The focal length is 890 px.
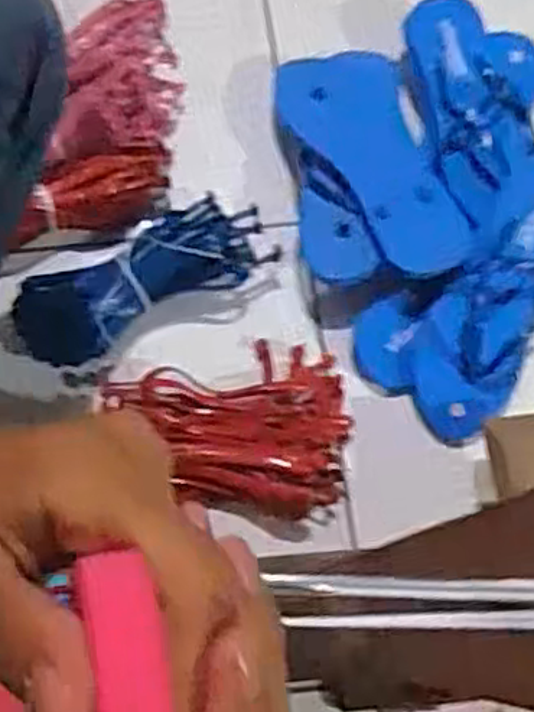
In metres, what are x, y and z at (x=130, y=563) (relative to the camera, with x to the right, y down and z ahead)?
(-0.029, 0.044, 0.188)

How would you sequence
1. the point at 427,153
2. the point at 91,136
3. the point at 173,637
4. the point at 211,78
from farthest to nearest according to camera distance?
the point at 211,78
the point at 427,153
the point at 91,136
the point at 173,637

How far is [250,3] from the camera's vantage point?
909 mm

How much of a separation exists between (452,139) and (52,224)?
14.00 inches

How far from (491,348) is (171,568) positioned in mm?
626

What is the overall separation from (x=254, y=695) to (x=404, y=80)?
29.05 inches

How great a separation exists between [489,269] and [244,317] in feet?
0.684

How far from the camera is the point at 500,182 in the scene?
0.766m

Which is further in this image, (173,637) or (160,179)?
(160,179)

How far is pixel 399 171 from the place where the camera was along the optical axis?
786 mm

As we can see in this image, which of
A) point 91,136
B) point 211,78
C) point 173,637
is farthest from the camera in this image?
point 211,78

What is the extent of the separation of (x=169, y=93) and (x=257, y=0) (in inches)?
6.82

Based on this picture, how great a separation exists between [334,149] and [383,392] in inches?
8.43

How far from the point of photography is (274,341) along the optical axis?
779mm

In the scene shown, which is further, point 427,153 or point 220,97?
point 220,97

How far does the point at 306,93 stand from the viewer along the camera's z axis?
804 millimetres

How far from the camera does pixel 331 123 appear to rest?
796 millimetres

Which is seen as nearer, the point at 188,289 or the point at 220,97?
the point at 188,289

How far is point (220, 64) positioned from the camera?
915 mm

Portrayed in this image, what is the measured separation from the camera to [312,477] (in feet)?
2.324

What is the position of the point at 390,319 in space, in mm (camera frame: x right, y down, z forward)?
(103, -31, 772)

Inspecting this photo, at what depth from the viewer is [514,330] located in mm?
780

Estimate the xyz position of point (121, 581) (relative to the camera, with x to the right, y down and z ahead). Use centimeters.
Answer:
(-3.1, 4.8, 18.7)
